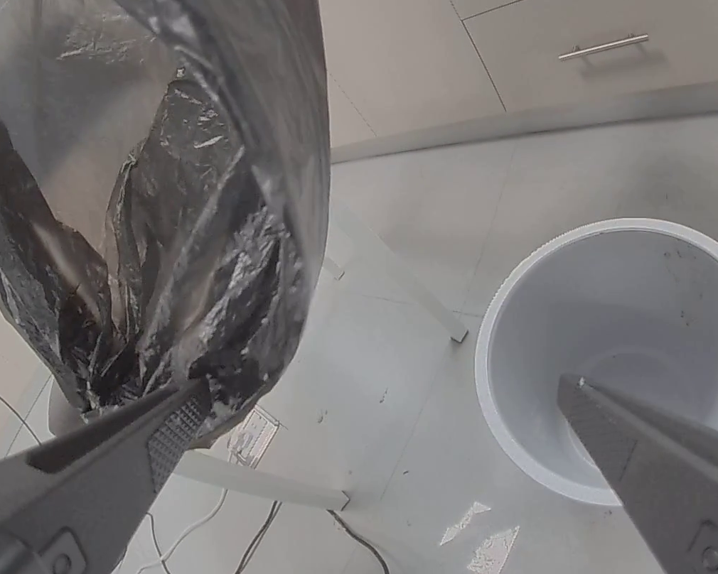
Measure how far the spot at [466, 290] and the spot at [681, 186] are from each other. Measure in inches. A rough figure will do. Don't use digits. Seventeen inches
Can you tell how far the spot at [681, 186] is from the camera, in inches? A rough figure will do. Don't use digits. Nineteen inches
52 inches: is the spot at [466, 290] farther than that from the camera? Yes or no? No
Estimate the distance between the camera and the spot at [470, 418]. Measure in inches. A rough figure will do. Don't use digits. Twenty-one inches
